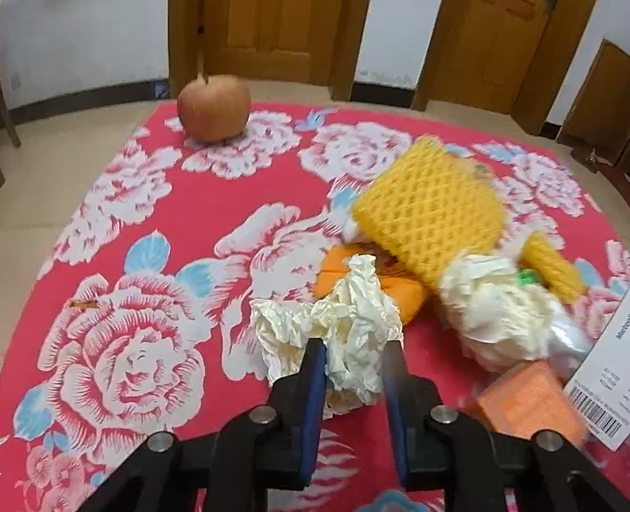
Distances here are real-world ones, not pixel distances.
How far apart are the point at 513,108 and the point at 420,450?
2614mm

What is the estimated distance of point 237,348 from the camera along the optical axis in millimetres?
174

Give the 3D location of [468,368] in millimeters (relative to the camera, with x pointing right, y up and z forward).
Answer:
(86, -64, 174)

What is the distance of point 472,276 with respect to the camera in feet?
0.48

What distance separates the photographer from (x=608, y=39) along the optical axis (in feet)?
4.09

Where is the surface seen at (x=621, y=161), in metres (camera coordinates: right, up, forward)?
(2.421, 0.794, 1.852)

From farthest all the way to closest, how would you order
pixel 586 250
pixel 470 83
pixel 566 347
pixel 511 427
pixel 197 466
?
pixel 470 83 → pixel 586 250 → pixel 566 347 → pixel 511 427 → pixel 197 466

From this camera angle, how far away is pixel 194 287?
0.20 m

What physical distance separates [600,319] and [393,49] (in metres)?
1.73

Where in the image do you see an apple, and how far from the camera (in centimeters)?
[213,107], 27.2 centimeters

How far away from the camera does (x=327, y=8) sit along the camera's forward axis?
149.2 centimetres

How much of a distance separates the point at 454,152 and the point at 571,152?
226.0 centimetres

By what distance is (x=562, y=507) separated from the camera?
0.04 m

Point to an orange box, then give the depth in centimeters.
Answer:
[531,403], 11.4 centimeters

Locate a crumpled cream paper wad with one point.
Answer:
(346, 322)

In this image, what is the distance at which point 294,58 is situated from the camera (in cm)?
172.9

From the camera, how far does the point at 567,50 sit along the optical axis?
1.40m

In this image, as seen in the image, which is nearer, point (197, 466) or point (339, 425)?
point (197, 466)

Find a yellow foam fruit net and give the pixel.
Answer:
[430, 222]

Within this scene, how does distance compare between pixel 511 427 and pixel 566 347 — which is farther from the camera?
pixel 566 347

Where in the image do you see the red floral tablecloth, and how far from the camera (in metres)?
[140, 283], 0.195 metres

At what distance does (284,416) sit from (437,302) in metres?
0.13
